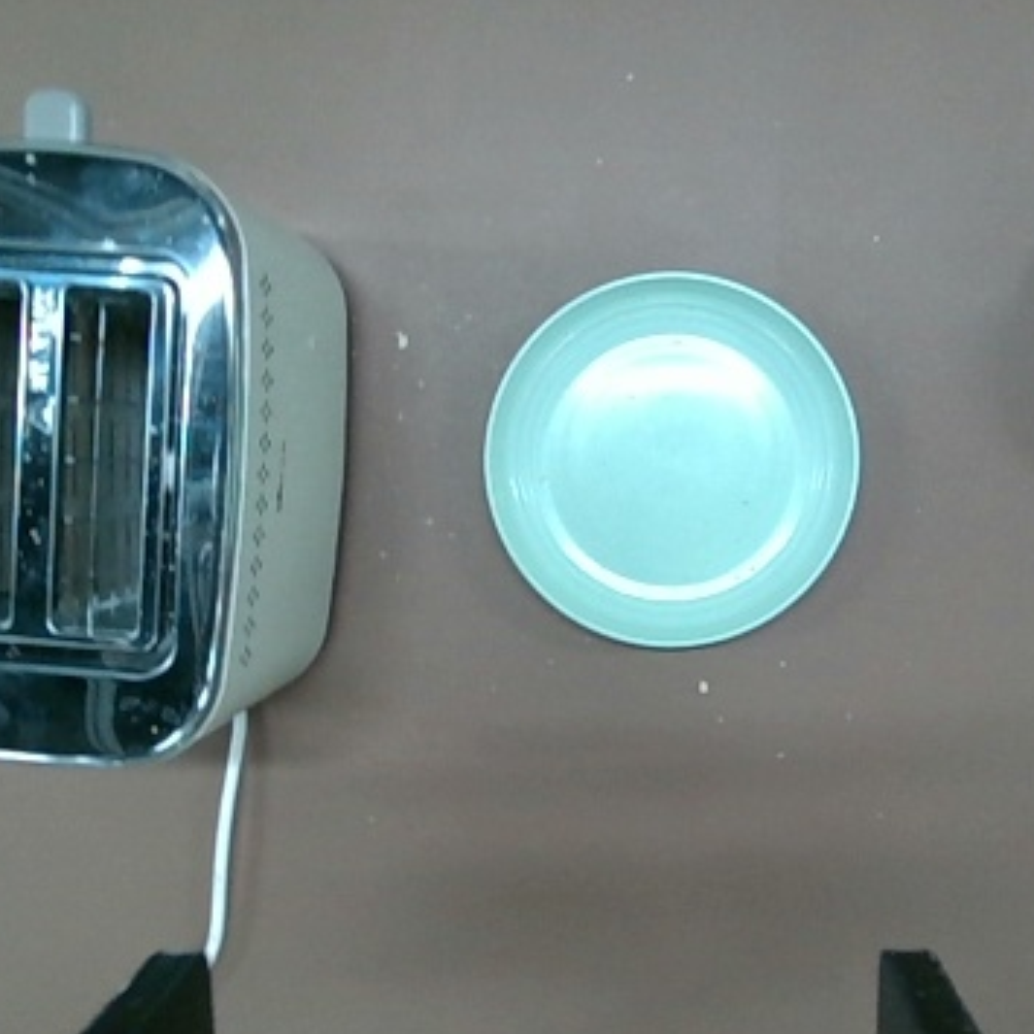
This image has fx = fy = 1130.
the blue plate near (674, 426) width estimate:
19.9 cm
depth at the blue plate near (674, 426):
61.8 cm
